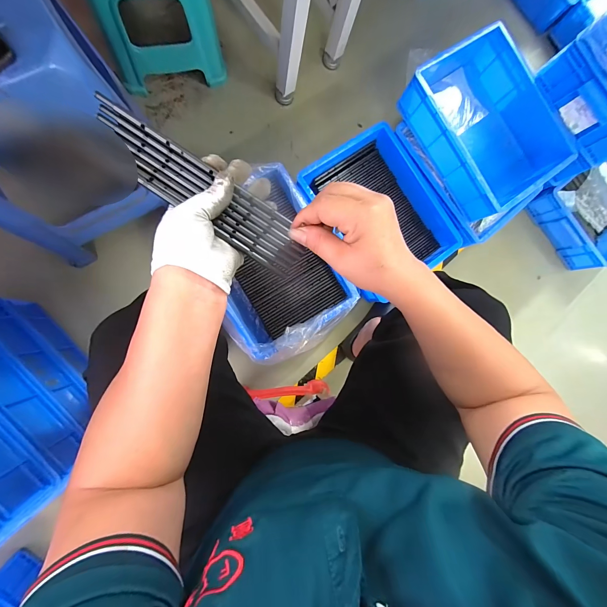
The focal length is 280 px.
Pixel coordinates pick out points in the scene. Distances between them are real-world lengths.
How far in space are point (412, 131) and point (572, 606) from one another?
91.9cm

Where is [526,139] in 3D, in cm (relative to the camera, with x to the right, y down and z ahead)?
(66.0, -48.5, 82.4)

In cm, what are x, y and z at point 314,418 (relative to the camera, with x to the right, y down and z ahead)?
(2.2, 22.5, 54.6)

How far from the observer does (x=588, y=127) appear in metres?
0.747

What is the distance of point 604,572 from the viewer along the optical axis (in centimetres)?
14.9

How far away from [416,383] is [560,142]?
84.6 cm

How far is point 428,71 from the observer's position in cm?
74.0

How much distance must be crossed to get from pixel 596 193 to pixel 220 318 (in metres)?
1.427

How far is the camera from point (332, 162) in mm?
750

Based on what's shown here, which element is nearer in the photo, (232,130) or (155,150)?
(155,150)

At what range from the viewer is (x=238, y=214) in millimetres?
284

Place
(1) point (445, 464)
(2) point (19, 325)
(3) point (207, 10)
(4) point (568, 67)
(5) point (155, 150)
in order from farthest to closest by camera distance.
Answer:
(4) point (568, 67)
(3) point (207, 10)
(2) point (19, 325)
(1) point (445, 464)
(5) point (155, 150)

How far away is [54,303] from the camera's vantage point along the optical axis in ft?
2.526

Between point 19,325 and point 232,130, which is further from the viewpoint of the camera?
point 232,130

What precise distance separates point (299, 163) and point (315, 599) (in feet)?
2.926

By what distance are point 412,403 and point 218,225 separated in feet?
1.218

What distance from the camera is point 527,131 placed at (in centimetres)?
81.7

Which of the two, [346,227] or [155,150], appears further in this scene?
[155,150]

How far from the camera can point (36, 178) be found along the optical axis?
2.240 ft

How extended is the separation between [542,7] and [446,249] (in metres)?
1.107

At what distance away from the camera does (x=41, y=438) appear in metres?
0.443

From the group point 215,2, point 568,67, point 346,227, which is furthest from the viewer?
point 215,2

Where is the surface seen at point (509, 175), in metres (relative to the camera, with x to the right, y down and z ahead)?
(0.628, -0.390, 0.850)
